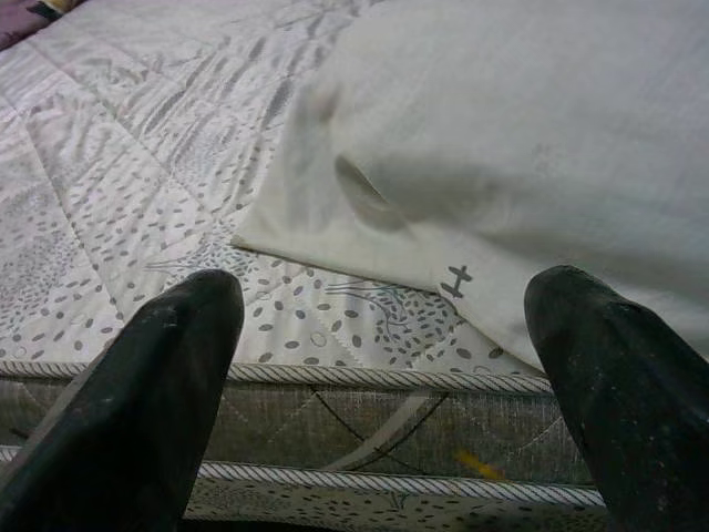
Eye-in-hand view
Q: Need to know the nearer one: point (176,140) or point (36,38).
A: Closer: point (176,140)
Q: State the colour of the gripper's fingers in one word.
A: Black
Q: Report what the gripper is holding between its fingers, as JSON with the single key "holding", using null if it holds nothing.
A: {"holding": null}
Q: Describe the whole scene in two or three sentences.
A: A gripper with two dark fingers faces the edge of a quilted mattress with a pale, speckled pattern. A plain off-white piece of fabric, which looks like a pillow or a sheet, lies on top at the right, with a small dark stitch-like mark near its edge. Part of a purple item is visible in the top left corner.
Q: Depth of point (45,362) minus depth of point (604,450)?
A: by 8.5 inches
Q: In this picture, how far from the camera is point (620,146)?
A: Around 6.9 inches.
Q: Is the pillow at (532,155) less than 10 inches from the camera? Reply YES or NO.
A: YES.
